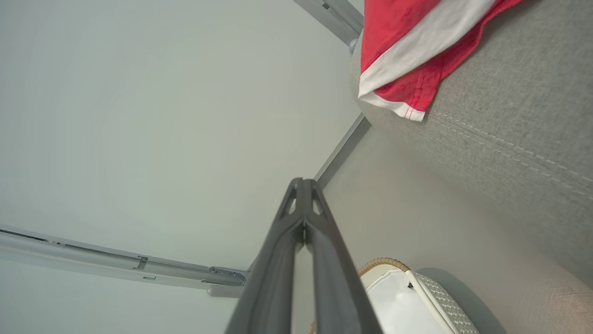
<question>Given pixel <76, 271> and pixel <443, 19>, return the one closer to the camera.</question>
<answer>Pixel <443, 19></answer>
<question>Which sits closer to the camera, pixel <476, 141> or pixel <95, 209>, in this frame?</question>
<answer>Pixel <476, 141></answer>
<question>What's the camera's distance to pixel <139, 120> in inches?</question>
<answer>23.2 inches</answer>
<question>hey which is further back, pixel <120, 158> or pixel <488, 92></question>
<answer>Pixel <120, 158></answer>
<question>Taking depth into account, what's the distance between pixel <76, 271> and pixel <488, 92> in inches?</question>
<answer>38.7 inches</answer>
